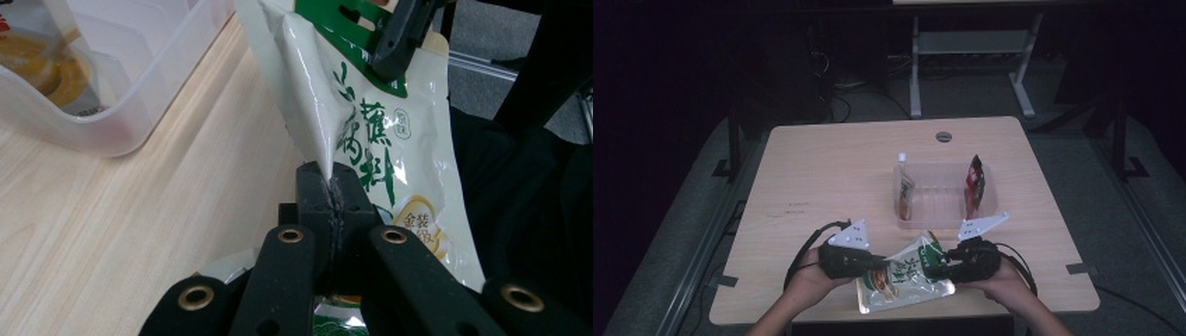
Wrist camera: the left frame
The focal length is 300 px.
Say the depth of the pouch seen at (364, 126). (in centimetres) Leave out the unit.
13.1
In terms of depth, which comes first from the camera: point (164, 146) or point (563, 124)?
point (164, 146)
Camera-to-point (245, 175) range? (in centimetres) Leave out the unit.
20.6
Depth of point (286, 227) from the viewer? (in centimetres) Leave out the unit.
7.6
Based on this photo, what's the distance between the pouch seen at (364, 126) and point (164, 146)? (in centimetres) Leave out the unit.
14.7
Tell me the distance from the camera to point (486, 120). (in centimetres) Leave out the unit.
33.4
What's the z-distance of point (101, 177) from the camera? (in centimetres) Leave out the unit.
19.8
